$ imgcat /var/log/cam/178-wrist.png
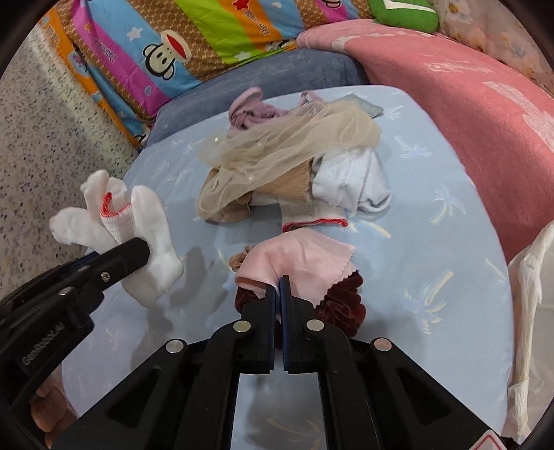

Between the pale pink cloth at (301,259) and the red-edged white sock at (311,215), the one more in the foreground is the pale pink cloth.
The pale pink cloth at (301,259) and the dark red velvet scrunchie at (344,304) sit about 3.7 cm from each other.
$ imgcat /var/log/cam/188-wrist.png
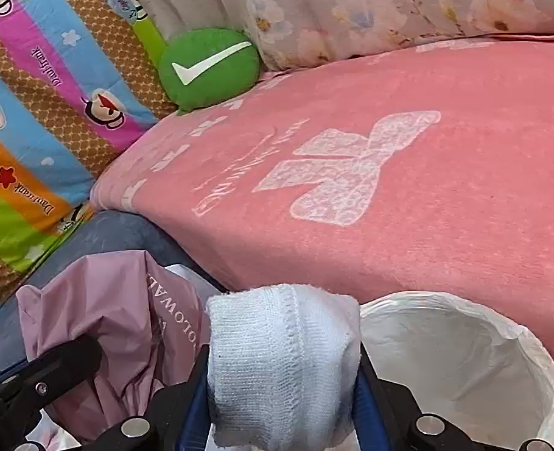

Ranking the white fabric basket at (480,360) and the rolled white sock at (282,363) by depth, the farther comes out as the white fabric basket.
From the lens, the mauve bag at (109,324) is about 15.2 cm away.
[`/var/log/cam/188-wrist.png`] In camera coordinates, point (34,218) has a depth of 97.3 cm.
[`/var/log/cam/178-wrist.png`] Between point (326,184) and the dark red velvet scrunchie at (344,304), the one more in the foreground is the dark red velvet scrunchie at (344,304).
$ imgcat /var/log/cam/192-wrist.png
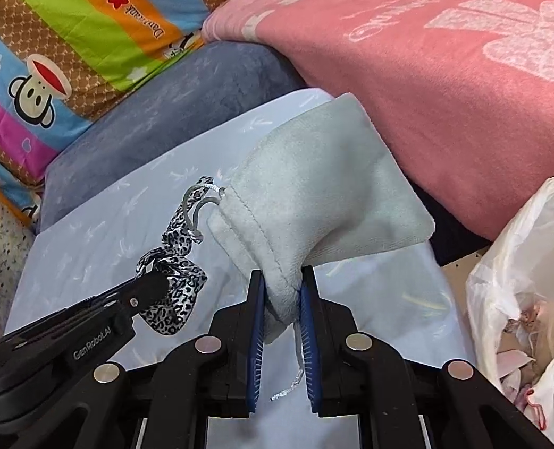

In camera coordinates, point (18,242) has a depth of 77.0 cm.
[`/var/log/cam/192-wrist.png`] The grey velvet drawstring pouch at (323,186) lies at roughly 12.2 cm from the camera.
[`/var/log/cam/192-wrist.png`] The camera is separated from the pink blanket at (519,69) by 23.5 cm.
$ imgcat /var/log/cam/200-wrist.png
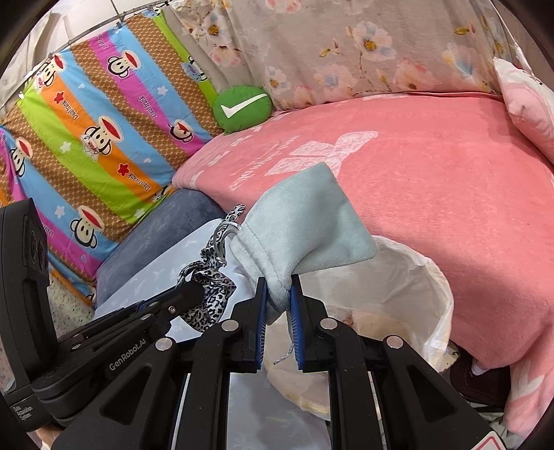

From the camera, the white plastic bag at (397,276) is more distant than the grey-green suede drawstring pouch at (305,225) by 16.8 cm.
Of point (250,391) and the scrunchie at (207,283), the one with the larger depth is point (250,391).
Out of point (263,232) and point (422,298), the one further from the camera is point (422,298).
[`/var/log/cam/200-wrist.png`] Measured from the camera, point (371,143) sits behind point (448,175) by 16.5 cm.
